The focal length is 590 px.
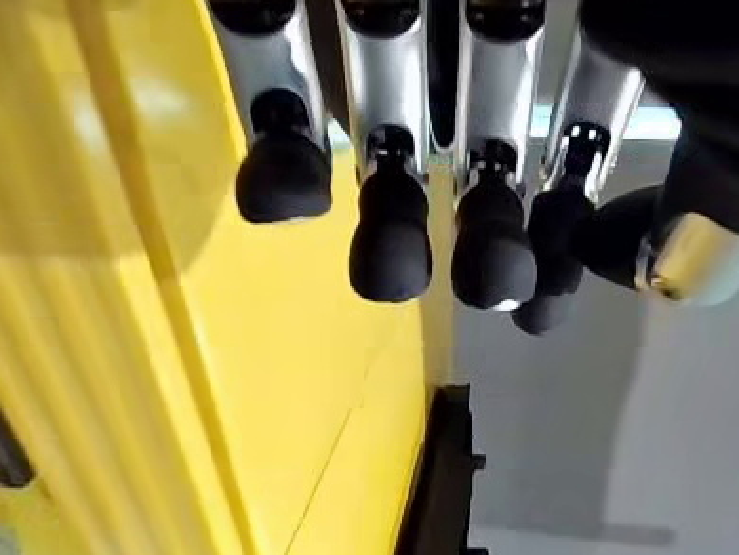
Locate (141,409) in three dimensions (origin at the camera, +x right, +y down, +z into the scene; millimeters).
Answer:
(-52, 31, 142)

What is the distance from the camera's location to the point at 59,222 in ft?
0.41

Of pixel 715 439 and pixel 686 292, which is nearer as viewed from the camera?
pixel 686 292

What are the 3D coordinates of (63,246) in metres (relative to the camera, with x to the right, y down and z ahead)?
(-0.060, -0.005, 0.129)

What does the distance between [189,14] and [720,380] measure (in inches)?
34.21

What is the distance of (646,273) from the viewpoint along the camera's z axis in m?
0.10

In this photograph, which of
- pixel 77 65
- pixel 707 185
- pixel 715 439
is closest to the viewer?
pixel 707 185

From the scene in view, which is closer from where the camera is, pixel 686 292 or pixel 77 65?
pixel 686 292

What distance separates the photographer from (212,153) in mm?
155

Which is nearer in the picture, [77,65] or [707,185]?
[707,185]

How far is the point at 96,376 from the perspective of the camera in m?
0.14

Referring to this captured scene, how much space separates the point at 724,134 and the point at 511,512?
1016mm

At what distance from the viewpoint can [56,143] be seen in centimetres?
12.0

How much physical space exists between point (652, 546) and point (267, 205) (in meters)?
1.07

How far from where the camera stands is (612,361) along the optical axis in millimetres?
824

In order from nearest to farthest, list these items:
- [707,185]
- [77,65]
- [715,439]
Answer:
[707,185] < [77,65] < [715,439]

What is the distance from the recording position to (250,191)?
0.357ft

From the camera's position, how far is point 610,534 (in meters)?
0.94

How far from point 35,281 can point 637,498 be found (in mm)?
985

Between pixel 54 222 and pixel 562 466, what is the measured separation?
92.4 centimetres

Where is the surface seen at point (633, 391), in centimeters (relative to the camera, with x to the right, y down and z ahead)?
(39.1, 16.7, 83.4)

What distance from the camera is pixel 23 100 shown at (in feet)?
0.39
